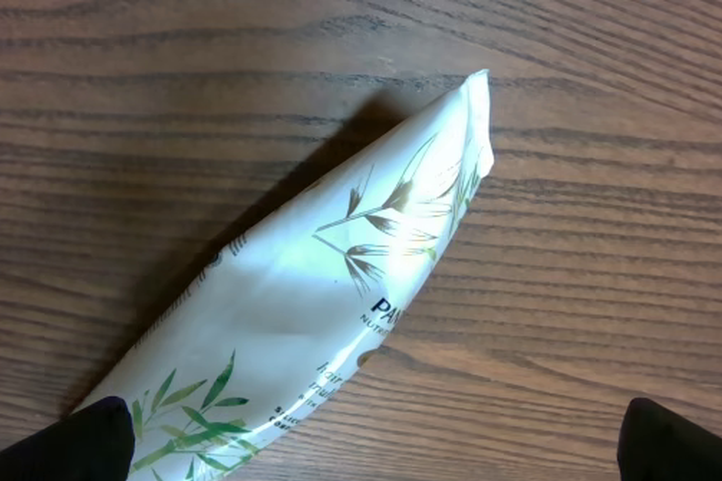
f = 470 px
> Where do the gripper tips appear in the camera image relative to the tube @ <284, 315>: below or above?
Below.
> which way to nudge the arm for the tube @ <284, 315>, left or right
Left.
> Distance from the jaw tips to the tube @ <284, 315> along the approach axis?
5 cm.
